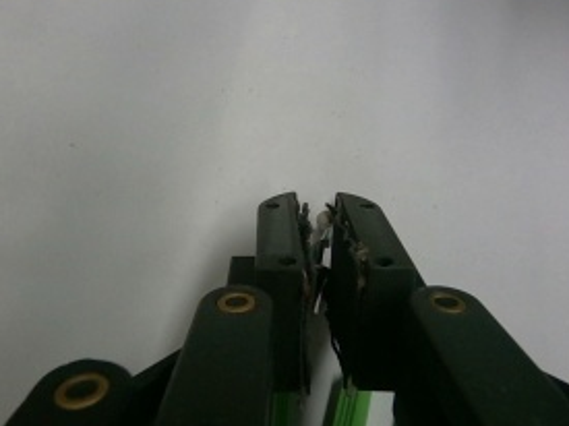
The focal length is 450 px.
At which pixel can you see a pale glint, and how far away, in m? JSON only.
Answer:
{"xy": [321, 224], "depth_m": 0.103}

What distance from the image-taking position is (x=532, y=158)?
0.144 m

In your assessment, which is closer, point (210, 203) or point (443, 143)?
point (210, 203)

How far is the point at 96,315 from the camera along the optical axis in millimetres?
99

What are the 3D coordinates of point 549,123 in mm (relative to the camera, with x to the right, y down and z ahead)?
(89, -30, 153)

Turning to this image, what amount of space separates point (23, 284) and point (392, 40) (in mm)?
135

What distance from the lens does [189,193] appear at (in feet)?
0.381

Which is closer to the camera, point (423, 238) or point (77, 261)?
point (77, 261)

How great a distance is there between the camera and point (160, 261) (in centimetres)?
10.7

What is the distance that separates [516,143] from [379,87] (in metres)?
0.047

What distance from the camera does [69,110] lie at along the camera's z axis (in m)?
0.121

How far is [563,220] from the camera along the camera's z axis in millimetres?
135

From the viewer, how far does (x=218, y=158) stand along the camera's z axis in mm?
122

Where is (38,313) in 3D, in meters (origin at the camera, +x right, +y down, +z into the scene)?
(-0.054, 0.022, 0.096)

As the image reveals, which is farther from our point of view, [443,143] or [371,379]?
[443,143]

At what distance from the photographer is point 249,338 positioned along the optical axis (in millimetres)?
61

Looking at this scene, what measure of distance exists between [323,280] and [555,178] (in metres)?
0.094

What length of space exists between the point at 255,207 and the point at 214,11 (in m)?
0.073
